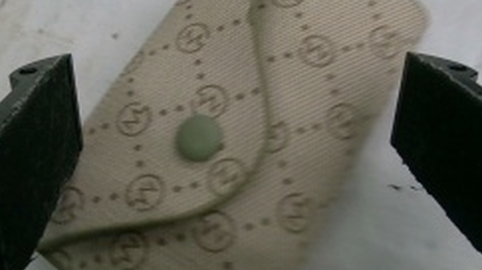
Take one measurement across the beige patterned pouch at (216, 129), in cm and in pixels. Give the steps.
Real span ≈ 6.2 cm
Opposite edges: (118, 80), (336, 190)
Apparent span = √((336 − 118)² + (190 − 80)²) = 244 px
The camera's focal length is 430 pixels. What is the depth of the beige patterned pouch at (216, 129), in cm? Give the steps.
Depth = focal length × real span ÷ apparent span = 430 × 6.2 ÷ 244 = 10.9 cm
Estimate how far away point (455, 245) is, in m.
0.104
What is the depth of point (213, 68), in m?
0.110
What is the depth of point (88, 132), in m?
0.104
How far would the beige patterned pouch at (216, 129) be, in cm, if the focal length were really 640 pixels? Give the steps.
Depth = focal length × real span ÷ apparent span = 640 × 6.2 ÷ 244 = 16.3 cm
